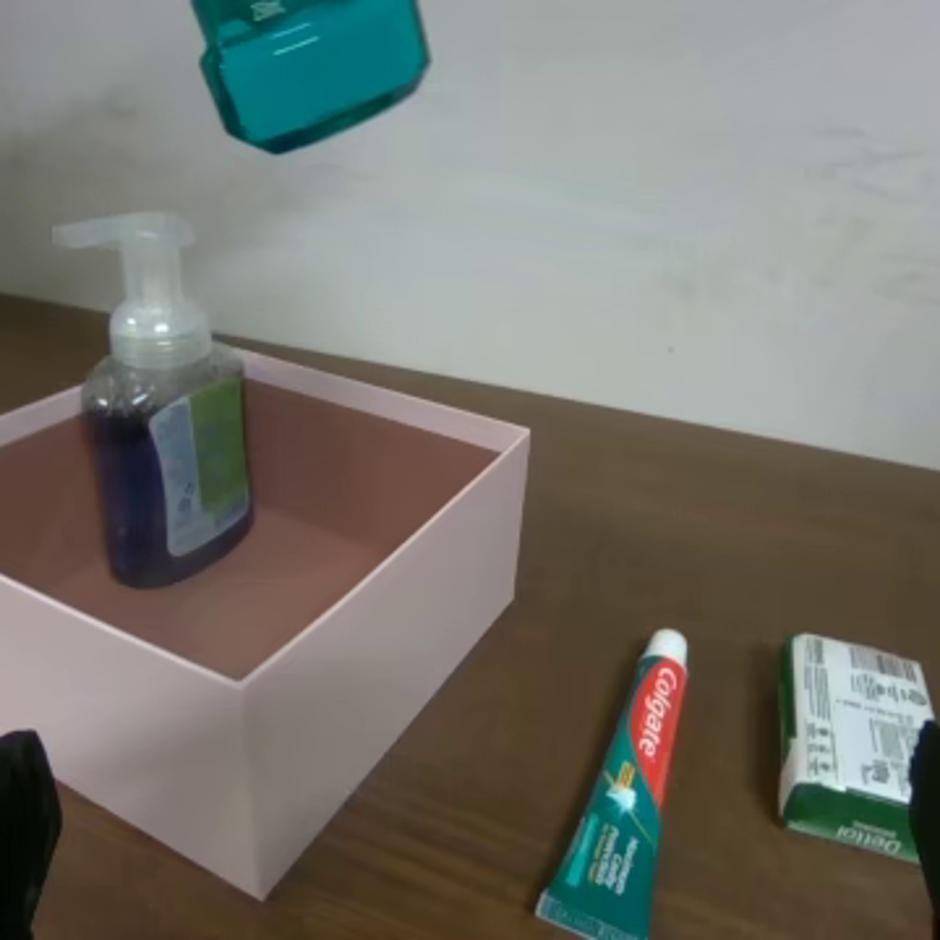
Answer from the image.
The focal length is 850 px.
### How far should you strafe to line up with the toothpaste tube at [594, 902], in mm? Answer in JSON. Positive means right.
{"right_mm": 40}

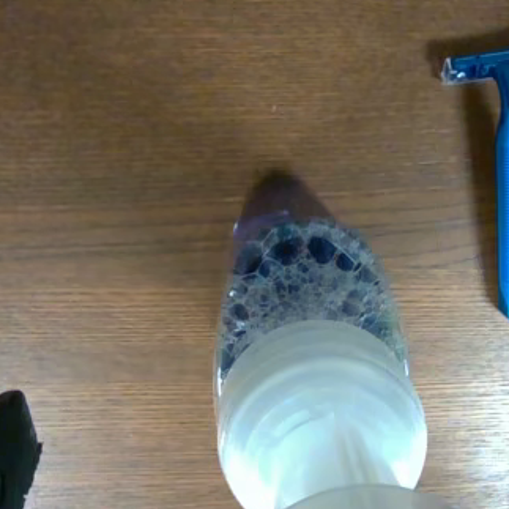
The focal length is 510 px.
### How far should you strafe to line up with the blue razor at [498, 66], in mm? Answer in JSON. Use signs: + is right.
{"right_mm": 85}

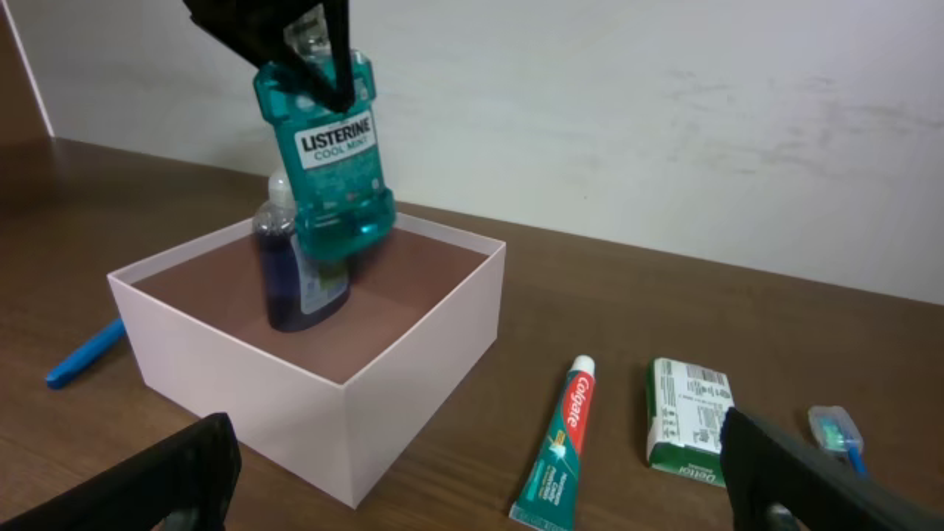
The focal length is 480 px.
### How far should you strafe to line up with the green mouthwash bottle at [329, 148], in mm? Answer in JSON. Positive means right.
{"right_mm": -91}

